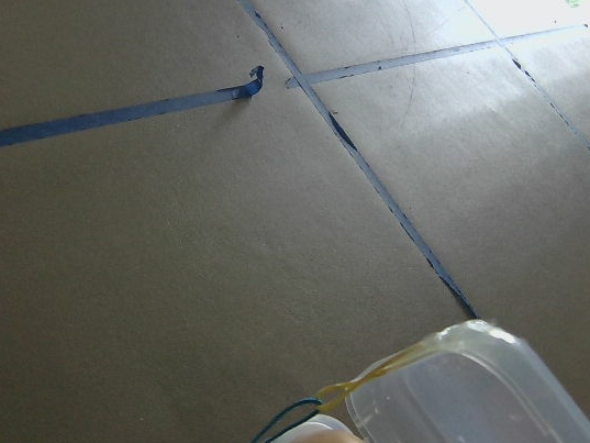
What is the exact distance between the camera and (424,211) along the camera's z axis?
1.366ft

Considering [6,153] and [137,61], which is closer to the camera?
[6,153]

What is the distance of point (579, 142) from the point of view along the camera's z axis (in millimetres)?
660

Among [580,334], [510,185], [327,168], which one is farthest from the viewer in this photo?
[510,185]

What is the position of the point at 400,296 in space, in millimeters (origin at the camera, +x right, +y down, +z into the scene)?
(72, 51, 352)

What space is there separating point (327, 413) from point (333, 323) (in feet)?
0.180

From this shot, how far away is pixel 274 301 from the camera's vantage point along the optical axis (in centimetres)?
29.8

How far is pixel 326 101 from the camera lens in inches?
16.83

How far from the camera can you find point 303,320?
0.302 meters

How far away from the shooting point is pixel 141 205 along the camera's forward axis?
28.6 cm

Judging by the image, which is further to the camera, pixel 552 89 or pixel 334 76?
pixel 552 89

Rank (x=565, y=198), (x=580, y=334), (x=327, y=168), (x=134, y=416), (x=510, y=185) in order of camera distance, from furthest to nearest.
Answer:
(x=565, y=198)
(x=510, y=185)
(x=580, y=334)
(x=327, y=168)
(x=134, y=416)

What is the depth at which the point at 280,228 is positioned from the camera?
33.0 centimetres

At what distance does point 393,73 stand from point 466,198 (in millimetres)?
148

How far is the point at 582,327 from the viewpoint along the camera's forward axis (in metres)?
0.444

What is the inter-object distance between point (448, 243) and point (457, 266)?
20 millimetres

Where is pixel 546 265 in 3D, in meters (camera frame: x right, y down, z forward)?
(0.227, 0.040, 0.466)

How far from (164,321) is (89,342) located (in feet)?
0.122

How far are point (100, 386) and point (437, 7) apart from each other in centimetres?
61.5

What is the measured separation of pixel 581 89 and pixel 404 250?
56.9 centimetres

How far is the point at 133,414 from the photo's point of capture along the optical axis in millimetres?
229

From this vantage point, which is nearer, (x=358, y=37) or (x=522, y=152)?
(x=358, y=37)

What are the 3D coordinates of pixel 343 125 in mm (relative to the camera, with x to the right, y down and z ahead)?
(40, -79, 422)
